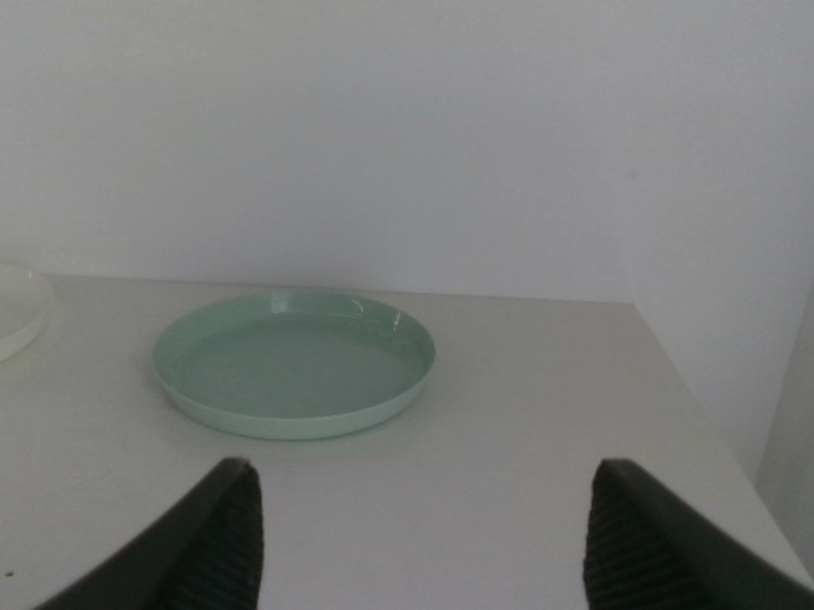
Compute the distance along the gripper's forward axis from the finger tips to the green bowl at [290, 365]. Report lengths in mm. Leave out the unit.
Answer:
381
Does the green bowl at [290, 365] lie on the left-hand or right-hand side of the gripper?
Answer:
left
